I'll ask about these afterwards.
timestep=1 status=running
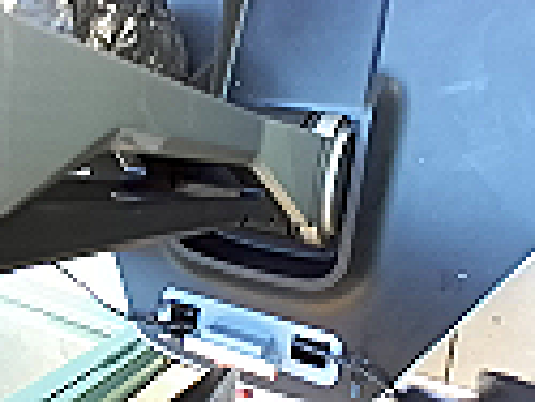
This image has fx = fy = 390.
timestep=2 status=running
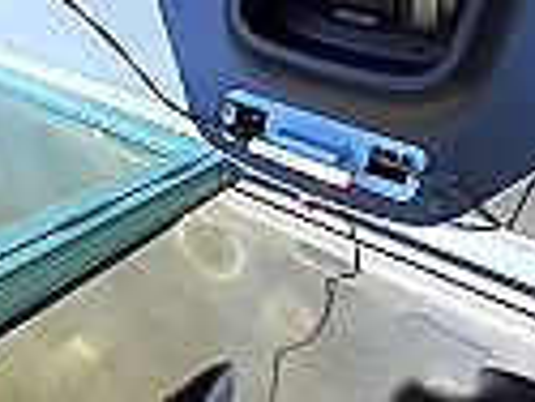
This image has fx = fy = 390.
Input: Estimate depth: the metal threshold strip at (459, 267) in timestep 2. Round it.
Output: 64 centimetres
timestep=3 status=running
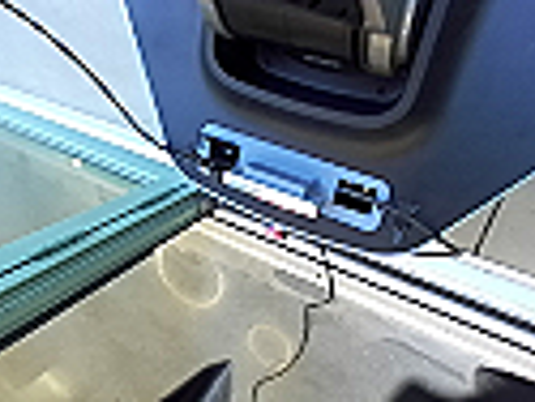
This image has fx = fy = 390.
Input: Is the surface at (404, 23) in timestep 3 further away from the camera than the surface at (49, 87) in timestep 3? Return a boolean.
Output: false
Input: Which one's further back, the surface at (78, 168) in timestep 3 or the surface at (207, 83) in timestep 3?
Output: the surface at (78, 168) in timestep 3
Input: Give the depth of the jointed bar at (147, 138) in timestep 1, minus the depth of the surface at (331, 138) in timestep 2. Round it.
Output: -21 centimetres
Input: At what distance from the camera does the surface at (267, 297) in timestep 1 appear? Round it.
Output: 42 centimetres
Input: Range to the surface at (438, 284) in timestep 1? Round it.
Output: 35 centimetres
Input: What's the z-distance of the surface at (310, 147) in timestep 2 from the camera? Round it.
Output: 38 centimetres
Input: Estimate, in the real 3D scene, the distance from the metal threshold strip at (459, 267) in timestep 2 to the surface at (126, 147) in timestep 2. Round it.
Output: 83 centimetres
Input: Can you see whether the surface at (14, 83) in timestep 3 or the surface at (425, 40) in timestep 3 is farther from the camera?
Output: the surface at (14, 83) in timestep 3
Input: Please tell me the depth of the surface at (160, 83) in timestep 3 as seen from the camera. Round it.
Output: 47 centimetres
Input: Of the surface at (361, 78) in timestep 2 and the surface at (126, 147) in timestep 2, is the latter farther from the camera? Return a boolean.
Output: true
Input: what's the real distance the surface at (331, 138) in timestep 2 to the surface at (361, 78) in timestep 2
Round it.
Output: 7 centimetres
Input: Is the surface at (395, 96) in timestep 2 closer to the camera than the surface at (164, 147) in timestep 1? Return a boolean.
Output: false
